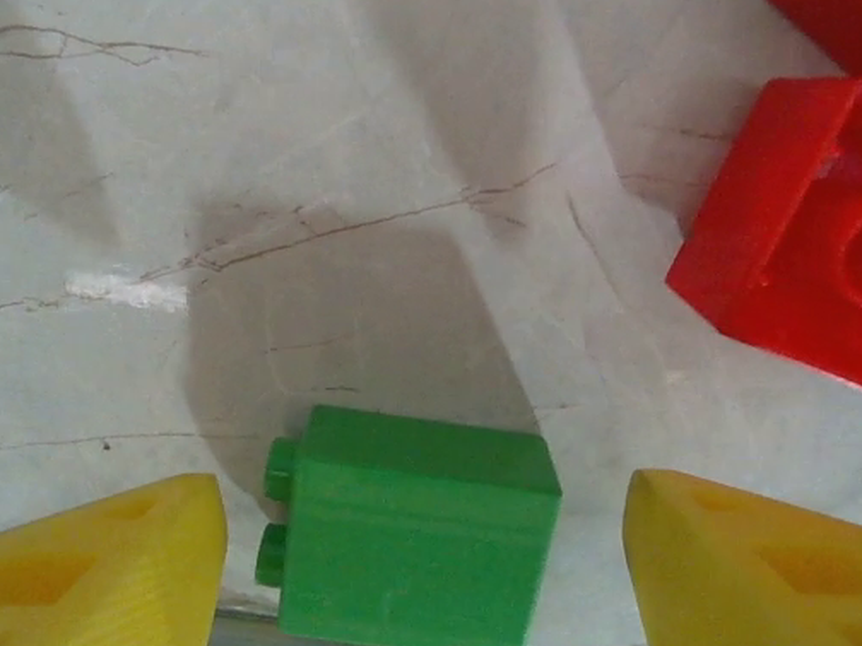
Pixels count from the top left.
to reach the small green lego the gripper should move how much each direction in its frame
[meters] Left: 0.002 m; down: 0.009 m; forward: 0.001 m.
